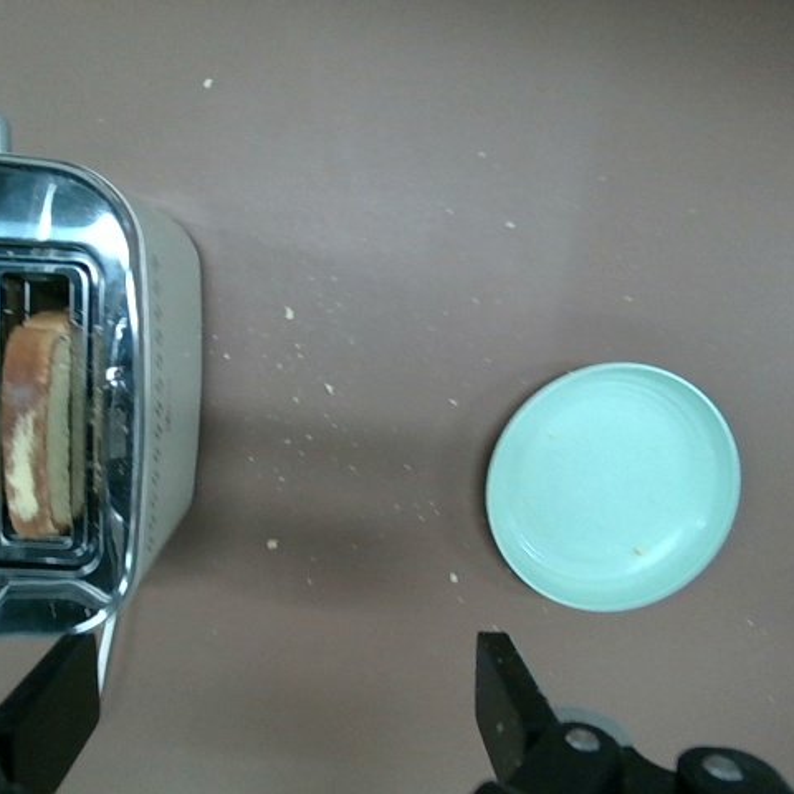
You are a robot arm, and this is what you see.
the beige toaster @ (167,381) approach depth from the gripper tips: 21 cm
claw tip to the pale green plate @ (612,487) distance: 42 cm
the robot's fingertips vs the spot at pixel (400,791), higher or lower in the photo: higher
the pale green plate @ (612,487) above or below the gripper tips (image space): above
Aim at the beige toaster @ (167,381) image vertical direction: up
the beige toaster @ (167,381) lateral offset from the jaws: left 8 cm
